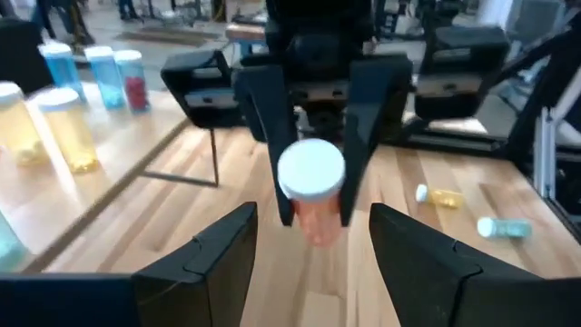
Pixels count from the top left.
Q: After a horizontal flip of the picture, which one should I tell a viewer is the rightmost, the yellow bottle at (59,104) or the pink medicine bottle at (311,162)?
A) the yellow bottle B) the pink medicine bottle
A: A
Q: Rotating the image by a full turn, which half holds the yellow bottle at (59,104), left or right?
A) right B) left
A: B
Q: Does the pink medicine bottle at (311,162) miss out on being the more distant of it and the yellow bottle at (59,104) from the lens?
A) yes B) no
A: A
